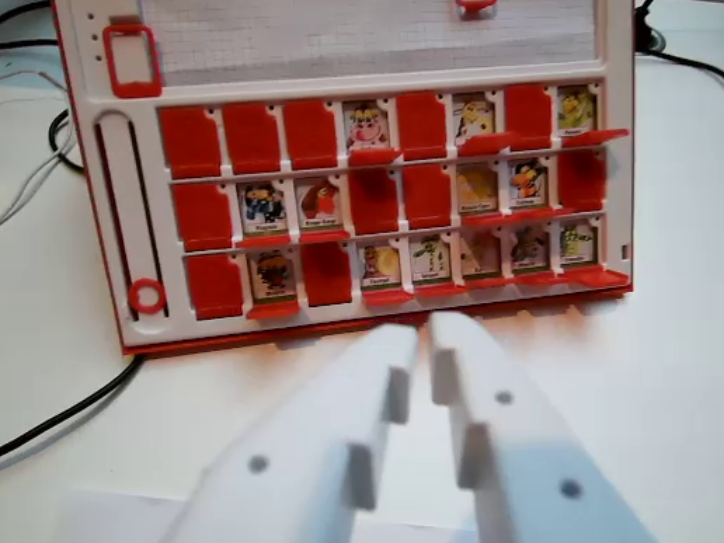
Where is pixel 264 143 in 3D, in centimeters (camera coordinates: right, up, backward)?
(-5.2, 6.9, -26.4)

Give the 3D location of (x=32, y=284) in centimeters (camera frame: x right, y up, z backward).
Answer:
(-20.7, -0.8, -31.3)

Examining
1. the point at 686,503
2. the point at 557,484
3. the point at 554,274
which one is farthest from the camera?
the point at 554,274

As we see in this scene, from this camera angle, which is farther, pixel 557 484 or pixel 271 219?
pixel 271 219

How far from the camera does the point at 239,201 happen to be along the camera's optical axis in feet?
0.895

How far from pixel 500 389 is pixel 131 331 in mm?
245

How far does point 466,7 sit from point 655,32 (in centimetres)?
35.7

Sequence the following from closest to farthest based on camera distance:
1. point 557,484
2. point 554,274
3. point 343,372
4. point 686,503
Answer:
1. point 557,484
2. point 343,372
3. point 686,503
4. point 554,274

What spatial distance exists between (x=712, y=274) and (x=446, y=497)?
0.771ft

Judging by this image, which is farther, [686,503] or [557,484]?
[686,503]

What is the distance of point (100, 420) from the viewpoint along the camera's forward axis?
0.261m

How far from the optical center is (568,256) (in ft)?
0.992

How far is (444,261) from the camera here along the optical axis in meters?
0.294

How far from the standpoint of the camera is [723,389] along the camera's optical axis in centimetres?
26.9

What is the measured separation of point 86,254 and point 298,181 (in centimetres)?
15.9

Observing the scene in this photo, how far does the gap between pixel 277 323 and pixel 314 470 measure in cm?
22.2

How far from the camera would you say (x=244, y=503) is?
0.059 meters

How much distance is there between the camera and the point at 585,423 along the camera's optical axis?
259mm

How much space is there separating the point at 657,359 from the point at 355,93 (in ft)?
0.762

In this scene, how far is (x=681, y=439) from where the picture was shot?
253 mm

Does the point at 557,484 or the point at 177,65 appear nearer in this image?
the point at 557,484

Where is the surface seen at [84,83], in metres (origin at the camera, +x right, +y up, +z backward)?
(-0.138, 0.094, -0.250)

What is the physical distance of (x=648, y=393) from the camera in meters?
0.269
